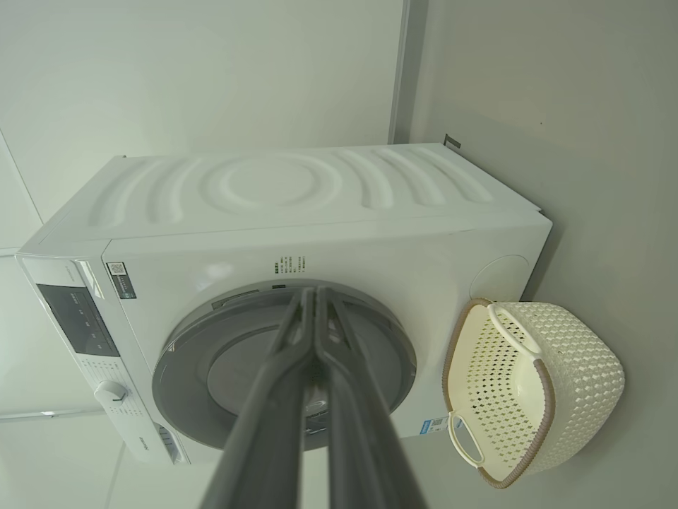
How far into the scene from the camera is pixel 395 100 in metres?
1.046

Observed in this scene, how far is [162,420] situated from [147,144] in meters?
0.743

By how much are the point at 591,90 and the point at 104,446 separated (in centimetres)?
185.8

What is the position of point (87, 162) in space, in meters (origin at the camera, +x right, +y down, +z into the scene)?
(-0.728, -0.265, 0.958)

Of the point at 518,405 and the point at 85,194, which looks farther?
the point at 518,405

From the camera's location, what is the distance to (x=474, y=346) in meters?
0.680

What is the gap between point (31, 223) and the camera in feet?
3.289

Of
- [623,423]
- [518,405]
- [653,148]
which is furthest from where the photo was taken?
[518,405]

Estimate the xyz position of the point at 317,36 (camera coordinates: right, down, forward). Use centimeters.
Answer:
(-5.8, -57.9, 91.8)

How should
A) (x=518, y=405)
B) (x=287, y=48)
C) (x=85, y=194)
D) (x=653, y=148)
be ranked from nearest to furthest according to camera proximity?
(x=653, y=148) → (x=85, y=194) → (x=518, y=405) → (x=287, y=48)

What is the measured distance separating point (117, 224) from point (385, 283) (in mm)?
416

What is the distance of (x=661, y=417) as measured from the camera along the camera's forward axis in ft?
1.446

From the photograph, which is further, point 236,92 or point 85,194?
point 236,92

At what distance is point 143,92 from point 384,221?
31.17 inches

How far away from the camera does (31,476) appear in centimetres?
122.6

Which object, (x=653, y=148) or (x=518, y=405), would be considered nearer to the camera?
(x=653, y=148)

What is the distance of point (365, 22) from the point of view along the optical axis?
0.924 metres

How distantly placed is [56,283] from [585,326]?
77.0 centimetres

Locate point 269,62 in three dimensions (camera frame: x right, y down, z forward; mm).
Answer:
(-188, -517, 926)

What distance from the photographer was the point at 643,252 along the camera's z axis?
45.7 centimetres

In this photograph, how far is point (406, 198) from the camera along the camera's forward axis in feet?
2.014

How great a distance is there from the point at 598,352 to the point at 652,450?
132 millimetres

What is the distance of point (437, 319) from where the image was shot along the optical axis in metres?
0.635
